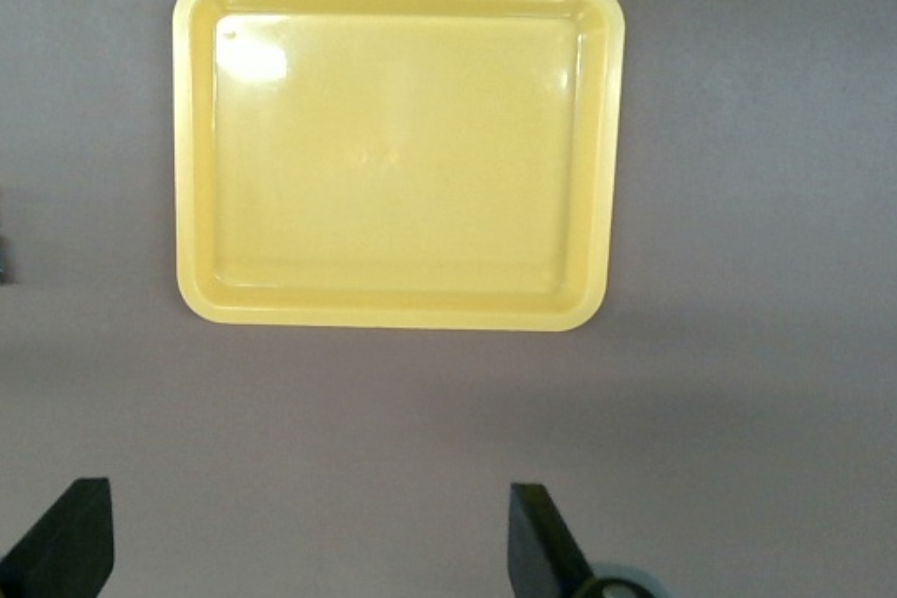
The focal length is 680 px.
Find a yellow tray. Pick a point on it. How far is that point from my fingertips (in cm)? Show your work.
Where the fingertips would meet: pixel (317, 497), depth ≈ 16.4 cm
Yellow tray: pixel (393, 145), depth ≈ 53.4 cm
Forward = object depth - fingertip depth = 53.4 - 16.4 = 37.0 cm
Right of the fingertips ≈ 3.5 cm
Down from the fingertips ≈ -14.4 cm
Straight-line distance = √(forward² + right² + down²) = √(37.0² + 3.5² + (-14.4)²) = 39.9 cm
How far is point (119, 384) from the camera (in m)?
0.569
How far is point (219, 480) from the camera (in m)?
0.579
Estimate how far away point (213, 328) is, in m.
0.560
